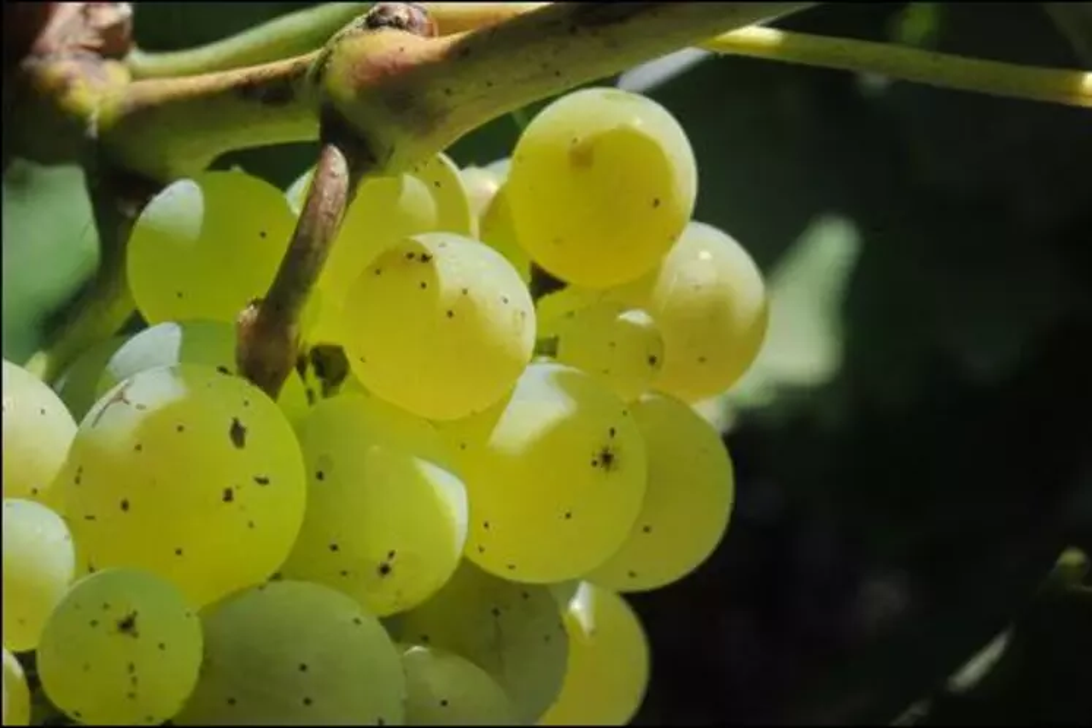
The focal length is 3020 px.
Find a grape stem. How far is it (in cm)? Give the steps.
Location: (300, 265)
Edges: (253, 382), (350, 136)
Size in pixels = sqrt((350 - 253)^2 + (382 - 136)^2) = 264 px
Real size: about 1.7 cm
Depth = focal length * real size / size in pixels = 3020 * 1.7 / 264 = 19.4 cm
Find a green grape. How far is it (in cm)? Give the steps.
Location: (187, 481)
Edges: (76, 440), (301, 522)
Size in pixels = sqrt((301 - 76)^2 + (522 - 440)^2) = 239 px
Real size: about 1.5 cm
Depth = focal length * real size / size in pixels = 3020 * 1.5 / 239 = 19.0 cm
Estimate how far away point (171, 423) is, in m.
0.19
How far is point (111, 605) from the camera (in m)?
0.18
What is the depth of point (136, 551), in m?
0.19
